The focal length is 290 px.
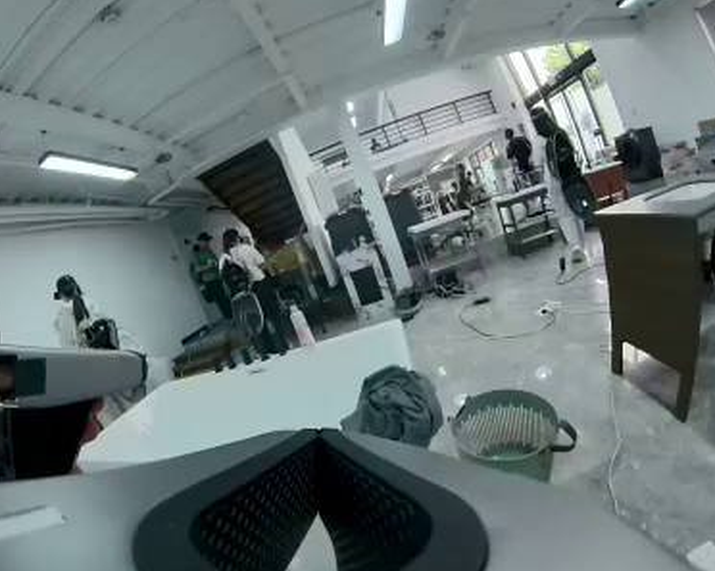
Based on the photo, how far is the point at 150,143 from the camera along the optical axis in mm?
2555

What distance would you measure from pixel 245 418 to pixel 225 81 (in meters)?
2.890

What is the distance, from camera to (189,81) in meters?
2.041

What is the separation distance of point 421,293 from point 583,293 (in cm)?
157.3

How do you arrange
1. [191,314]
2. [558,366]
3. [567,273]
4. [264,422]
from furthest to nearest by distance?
[191,314] → [567,273] → [558,366] → [264,422]

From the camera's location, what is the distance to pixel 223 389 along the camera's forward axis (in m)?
1.266

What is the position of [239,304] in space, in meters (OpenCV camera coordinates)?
(-1.191, 0.194, 2.777)

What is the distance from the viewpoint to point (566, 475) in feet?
2.624

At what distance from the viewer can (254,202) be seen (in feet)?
15.537

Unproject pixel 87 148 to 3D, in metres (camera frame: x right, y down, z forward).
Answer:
(-2.642, -1.395, 2.023)

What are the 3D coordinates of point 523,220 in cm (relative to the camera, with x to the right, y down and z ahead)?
(205.6, -79.8, 335.5)

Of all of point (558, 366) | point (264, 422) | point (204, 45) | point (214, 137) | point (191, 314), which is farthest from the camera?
point (191, 314)

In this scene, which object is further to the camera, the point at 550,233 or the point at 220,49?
the point at 550,233

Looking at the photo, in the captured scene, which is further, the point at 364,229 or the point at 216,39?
the point at 364,229

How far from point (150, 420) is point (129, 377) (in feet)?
5.094

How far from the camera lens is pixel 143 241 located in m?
3.944

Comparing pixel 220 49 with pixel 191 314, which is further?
pixel 191 314

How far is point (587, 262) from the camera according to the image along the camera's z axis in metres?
2.441

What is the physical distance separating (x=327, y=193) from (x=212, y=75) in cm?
283.4

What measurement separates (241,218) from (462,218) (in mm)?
3689

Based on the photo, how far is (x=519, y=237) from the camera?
11.308ft

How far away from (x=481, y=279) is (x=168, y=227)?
5.121 meters

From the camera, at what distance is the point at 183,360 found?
12.202ft
